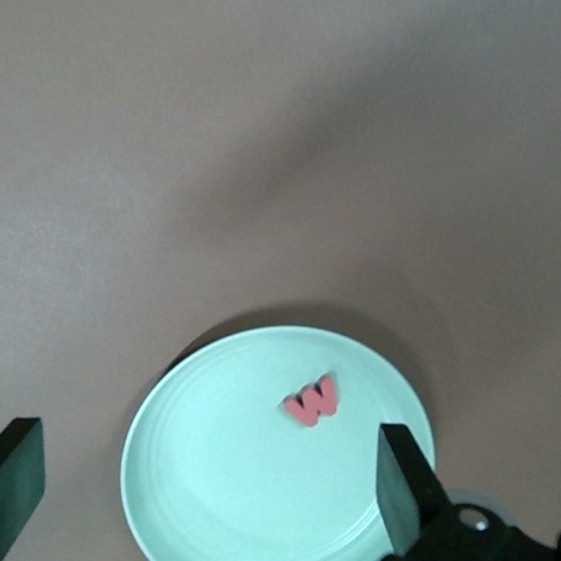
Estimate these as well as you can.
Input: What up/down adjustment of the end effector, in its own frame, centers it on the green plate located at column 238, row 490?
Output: Move 12.7 centimeters down.
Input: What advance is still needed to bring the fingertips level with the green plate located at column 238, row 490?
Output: About 20.7 centimeters, forward only.
